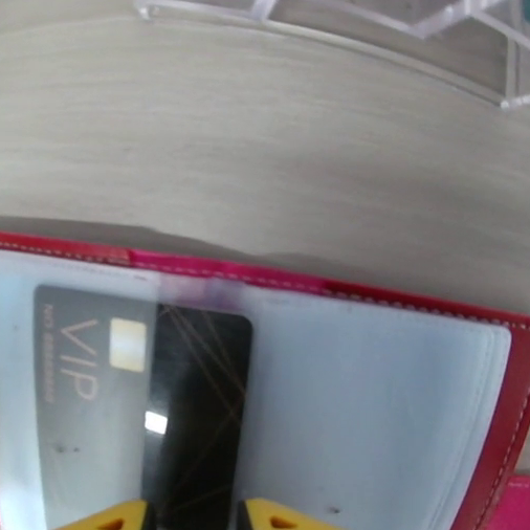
If a hook dragged the open red card holder at (510, 395) horizontally until it reached the nearer side edge of the picture, would it move left or right? right
If this image were displayed mirrored, would the part of the open red card holder at (510, 395) show up on the right or left half? left
